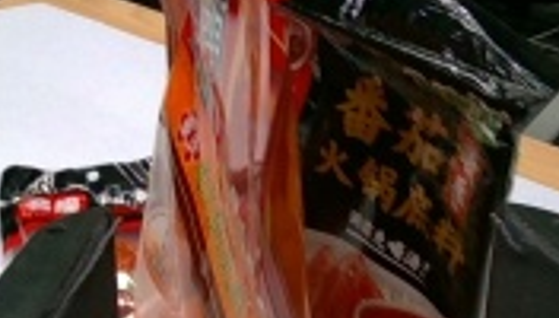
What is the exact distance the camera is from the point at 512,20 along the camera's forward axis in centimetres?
208.6

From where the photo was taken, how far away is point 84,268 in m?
0.081

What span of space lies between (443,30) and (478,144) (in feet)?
0.113

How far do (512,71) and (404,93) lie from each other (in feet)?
0.178

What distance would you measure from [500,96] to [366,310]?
11.9 cm

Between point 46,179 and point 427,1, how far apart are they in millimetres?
312

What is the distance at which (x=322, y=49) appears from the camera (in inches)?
10.16

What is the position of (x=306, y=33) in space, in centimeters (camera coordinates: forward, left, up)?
(26.3, -1.0, 4.6)

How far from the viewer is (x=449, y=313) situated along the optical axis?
0.244 m

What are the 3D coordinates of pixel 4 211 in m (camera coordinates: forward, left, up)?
(0.422, 0.172, -0.033)

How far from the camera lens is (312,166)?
0.913 feet

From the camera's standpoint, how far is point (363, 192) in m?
0.265

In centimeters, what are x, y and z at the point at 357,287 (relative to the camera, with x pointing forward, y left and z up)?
(27.3, -3.1, -5.1)

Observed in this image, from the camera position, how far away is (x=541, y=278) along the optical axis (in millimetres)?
86

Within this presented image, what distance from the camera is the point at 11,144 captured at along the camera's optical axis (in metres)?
0.501

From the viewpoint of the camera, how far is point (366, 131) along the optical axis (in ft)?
0.832

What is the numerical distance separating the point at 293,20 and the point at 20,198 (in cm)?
24.7

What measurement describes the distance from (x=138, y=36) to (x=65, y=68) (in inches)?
3.74
